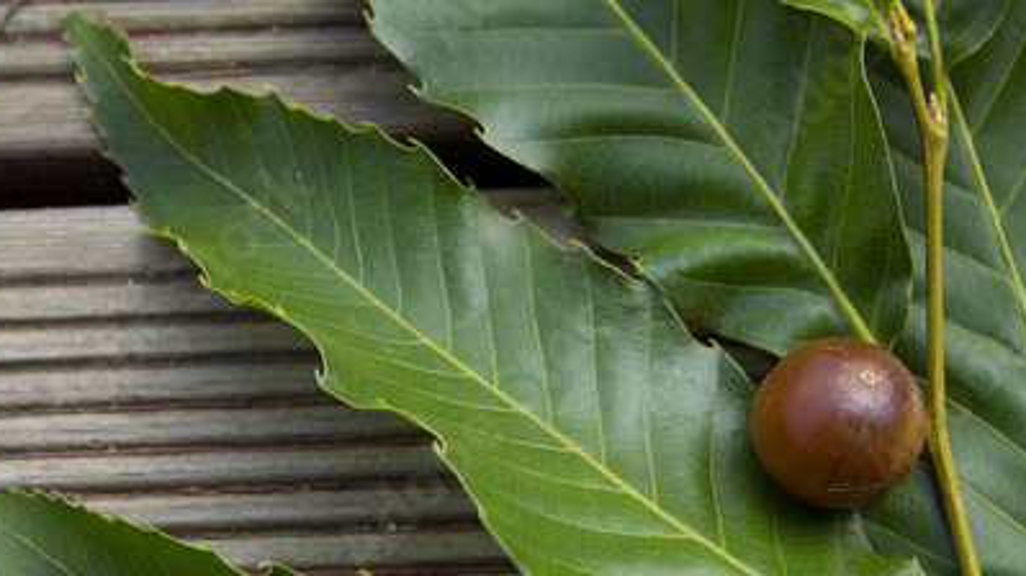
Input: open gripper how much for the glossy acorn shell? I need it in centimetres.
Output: Roughly 2.1cm.
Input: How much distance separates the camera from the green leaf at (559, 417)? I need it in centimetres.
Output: Roughly 20.9cm.
